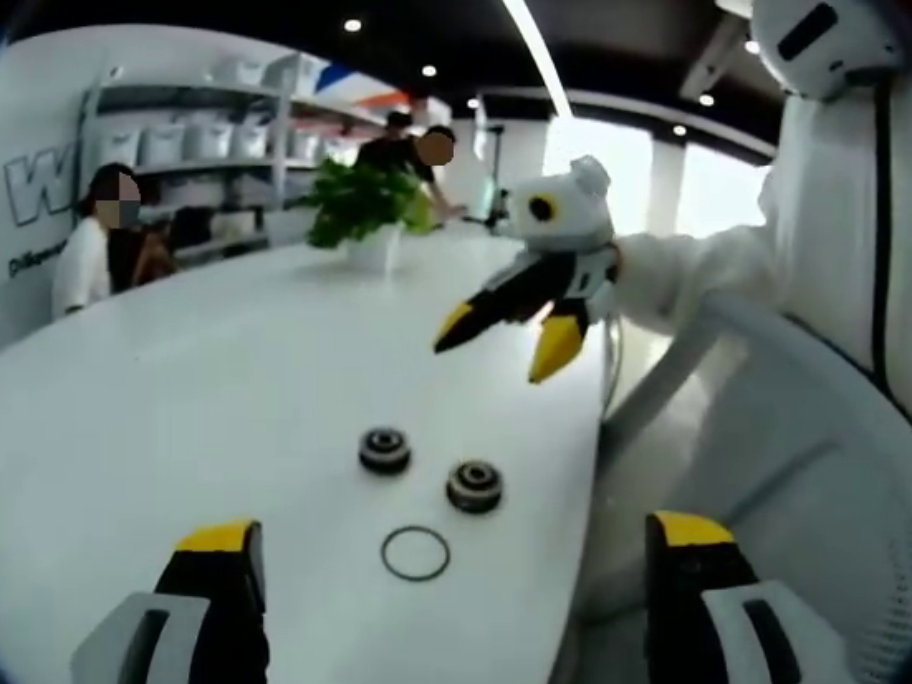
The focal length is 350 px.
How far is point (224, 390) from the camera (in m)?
0.345
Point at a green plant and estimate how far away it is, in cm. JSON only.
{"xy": [356, 201], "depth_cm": 76.3}
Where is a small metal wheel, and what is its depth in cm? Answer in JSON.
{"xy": [386, 446], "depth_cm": 26.9}
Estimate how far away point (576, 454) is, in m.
0.305
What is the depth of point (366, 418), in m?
0.333
